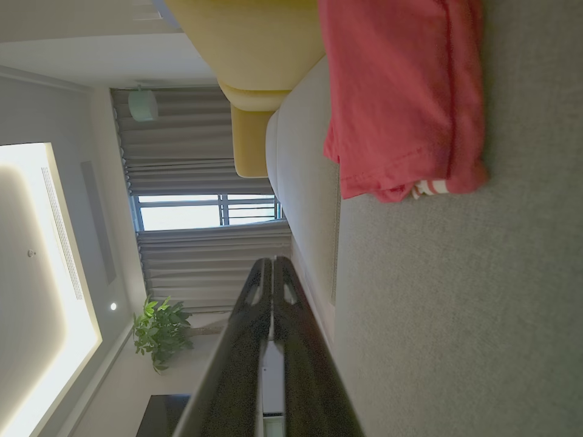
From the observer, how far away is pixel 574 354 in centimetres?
11.1

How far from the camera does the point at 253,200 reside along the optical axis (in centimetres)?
398.9

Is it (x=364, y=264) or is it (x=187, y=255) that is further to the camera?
(x=187, y=255)

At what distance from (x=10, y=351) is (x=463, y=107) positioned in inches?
108.68

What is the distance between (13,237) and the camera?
6.531ft

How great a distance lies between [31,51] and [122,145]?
6.109 ft

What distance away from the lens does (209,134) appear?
3593 millimetres

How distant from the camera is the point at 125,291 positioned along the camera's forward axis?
3.793 m

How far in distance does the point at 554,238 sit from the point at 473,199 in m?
0.044

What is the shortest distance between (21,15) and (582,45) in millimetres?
2232

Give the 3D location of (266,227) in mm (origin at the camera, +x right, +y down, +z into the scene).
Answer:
(-342, 120, 4020)

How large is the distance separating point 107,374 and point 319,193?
11.998 ft

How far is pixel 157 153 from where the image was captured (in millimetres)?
3568

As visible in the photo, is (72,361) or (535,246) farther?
(72,361)

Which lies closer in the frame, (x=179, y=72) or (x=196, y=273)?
(x=179, y=72)

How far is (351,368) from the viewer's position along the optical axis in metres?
0.330

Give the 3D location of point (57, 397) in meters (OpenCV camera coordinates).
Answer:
(-1.982, 1.520, 2.240)

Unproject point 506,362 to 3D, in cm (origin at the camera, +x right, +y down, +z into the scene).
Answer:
(10.0, 6.7, 13.8)

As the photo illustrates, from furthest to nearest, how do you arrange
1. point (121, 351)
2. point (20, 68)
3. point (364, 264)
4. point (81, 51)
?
point (121, 351) > point (20, 68) > point (81, 51) > point (364, 264)

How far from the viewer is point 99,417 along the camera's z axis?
252.1 centimetres

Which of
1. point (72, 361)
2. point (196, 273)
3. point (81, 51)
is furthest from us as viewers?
point (196, 273)

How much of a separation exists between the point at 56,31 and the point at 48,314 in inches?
80.10

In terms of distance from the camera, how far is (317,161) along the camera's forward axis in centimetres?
64.1
